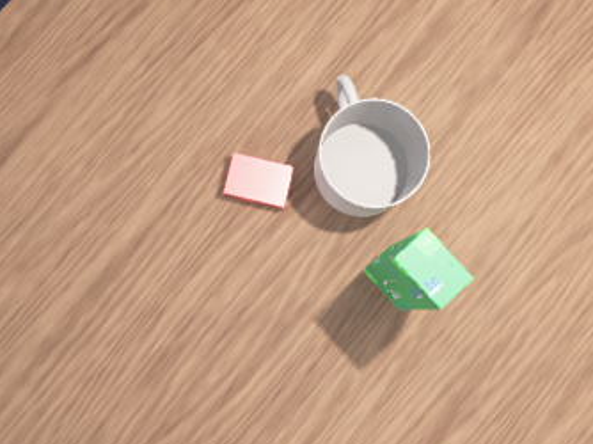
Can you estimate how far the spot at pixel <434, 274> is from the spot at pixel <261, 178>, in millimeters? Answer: About 202 mm.
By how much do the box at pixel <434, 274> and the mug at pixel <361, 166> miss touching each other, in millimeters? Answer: About 29 mm.
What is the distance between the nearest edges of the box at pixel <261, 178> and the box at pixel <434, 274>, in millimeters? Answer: About 91 mm.
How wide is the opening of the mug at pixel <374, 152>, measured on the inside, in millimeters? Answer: About 90 mm.
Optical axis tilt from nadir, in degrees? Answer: About 8°.
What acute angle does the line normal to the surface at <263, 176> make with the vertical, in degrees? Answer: About 0°.
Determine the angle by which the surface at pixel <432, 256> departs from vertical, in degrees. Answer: About 90°.
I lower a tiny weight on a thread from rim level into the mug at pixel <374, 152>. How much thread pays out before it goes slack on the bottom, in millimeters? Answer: About 72 mm.
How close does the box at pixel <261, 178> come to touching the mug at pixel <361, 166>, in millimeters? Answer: About 19 mm.
